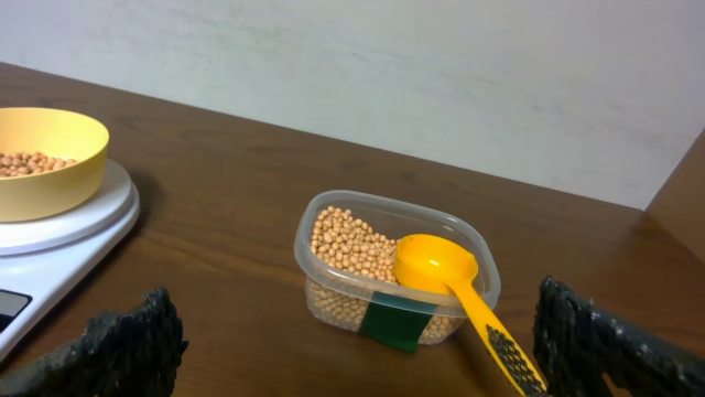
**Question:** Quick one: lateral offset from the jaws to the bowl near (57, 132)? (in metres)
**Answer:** Roughly 0.261 metres left.

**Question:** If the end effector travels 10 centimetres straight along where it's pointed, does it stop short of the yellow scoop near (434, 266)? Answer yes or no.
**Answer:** yes

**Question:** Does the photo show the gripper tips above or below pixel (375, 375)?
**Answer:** The gripper tips appear above pixel (375, 375) in the photo.

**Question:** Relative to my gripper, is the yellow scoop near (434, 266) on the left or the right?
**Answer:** Right!

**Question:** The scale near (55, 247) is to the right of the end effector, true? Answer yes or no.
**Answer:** no

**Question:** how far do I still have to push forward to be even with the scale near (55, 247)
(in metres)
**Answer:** About 0.154 metres along the axis.

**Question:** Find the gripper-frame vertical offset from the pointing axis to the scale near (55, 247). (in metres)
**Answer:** It's 0.075 metres down.

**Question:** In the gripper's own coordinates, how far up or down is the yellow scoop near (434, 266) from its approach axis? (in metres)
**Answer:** Go 0.098 metres down.

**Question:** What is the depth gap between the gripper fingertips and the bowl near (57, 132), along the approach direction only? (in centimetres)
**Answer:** Estimated 23.6 centimetres.

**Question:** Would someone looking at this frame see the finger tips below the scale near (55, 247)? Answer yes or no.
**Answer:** Yes.

